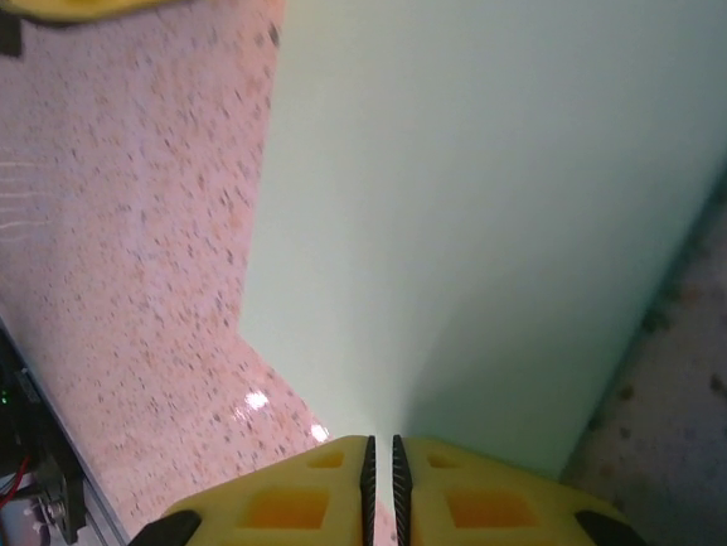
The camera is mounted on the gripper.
Length of the straight line joining the spot at pixel (600, 163) and the spot at pixel (592, 354)?
A: 0.028 m
B: 0.047 m
A
Length of the straight line joining the spot at pixel (556, 138) and the spot at pixel (116, 418)?
A: 0.136 m
B: 0.248 m
B
Length of the straight line joining the spot at pixel (432, 436) and the spot at pixel (594, 233)?
A: 0.010 m
B: 0.028 m
C: 0.047 m
D: 0.017 m
C
From the camera's point of view, is the spot at pixel (432, 436) or the spot at pixel (116, 418) farther away?
A: the spot at pixel (432, 436)
B: the spot at pixel (116, 418)
B
Along the viewing direction, how far away is the spot at pixel (594, 233)?
A: 0.068 m
B: 0.135 m
C: 0.035 m
D: 0.018 m
A
